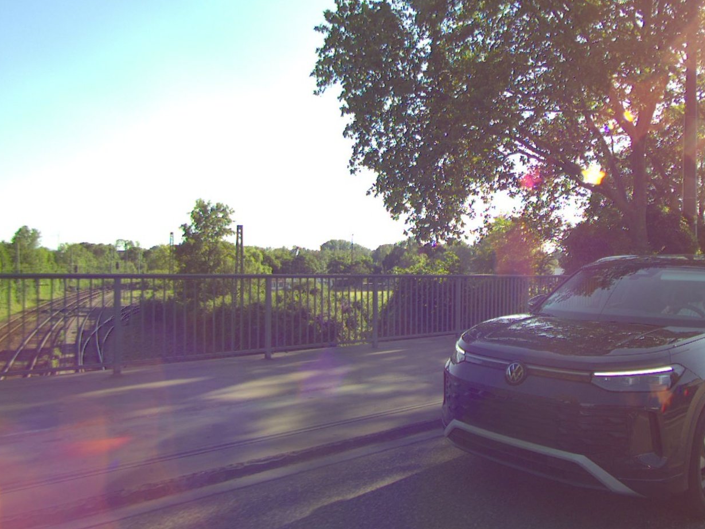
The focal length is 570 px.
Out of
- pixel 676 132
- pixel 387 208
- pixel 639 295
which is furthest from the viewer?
pixel 676 132

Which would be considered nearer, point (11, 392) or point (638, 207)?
point (638, 207)

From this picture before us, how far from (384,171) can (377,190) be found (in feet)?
2.57

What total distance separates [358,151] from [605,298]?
1222 cm

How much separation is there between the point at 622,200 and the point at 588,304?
52.7 feet

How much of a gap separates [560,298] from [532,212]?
20950mm

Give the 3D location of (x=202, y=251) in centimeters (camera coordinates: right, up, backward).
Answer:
(-1565, 139, -6091)

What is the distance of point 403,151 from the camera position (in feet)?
53.5

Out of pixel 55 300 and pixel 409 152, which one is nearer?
pixel 55 300

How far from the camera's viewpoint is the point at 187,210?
62728mm

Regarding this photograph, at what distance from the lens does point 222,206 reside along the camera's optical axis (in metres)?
62.7

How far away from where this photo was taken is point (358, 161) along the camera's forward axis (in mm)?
16835

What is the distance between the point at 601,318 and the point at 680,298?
195 cm

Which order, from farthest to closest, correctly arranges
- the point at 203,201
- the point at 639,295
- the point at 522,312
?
the point at 203,201 > the point at 639,295 > the point at 522,312

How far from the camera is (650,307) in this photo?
4524 mm

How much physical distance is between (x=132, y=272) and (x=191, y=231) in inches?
2178

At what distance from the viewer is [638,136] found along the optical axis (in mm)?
17788

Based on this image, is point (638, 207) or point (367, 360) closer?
point (367, 360)

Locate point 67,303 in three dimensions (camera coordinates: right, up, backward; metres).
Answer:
(-3.23, -0.42, -6.67)

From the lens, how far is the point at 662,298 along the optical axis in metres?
5.52

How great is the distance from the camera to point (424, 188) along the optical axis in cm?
1571

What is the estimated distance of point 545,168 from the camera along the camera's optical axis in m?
23.3

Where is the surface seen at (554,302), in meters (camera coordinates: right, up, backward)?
(1.84, -0.33, -5.08)
